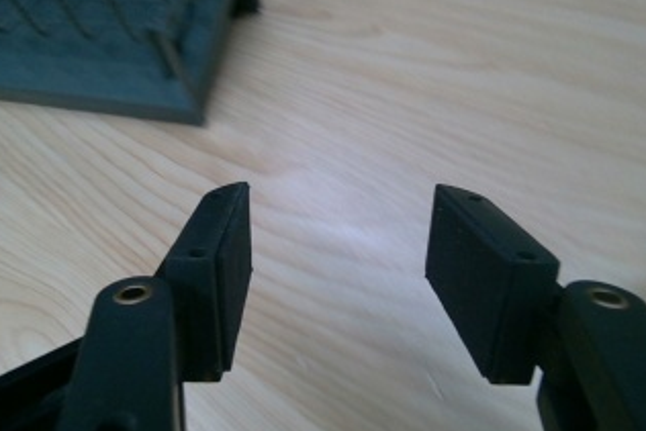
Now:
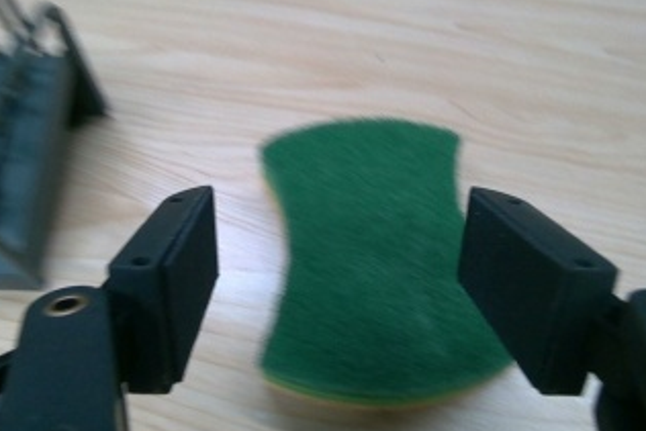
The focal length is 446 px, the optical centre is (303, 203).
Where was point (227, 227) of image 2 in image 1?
hidden
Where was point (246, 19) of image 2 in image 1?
[594, 38]
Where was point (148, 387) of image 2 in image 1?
on the gripper
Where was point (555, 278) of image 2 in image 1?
on the gripper
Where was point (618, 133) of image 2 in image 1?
out of view
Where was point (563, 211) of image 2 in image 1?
out of view
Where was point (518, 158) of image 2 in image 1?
out of view
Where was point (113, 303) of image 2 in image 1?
on the gripper
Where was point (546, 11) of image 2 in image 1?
out of view
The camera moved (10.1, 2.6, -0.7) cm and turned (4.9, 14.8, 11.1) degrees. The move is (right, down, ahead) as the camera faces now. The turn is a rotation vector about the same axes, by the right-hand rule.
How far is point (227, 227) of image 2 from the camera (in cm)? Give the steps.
In image 1: hidden, so can't triangulate
Depth by eye ~ 17.9 cm
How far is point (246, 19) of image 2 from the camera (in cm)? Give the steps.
In image 1: (594, 38)
Lens distortion: small
Corrected for the turn = (594, 38) rotated by (-4.9, -14.8, -11.1) degrees = (418, 60)
Shift in x = 418 - 246 = 172 px
Pixels from centre = 418 - 303 = 115 px
Depth = (focal length * move right - pixels from centre * move ahead) / shift = (446 * 10.1 - 115 * (-0.7)) / 172 = (4504.6 - (-80.5)) / 172 = 4585.1 / 172 = 26.7 cm
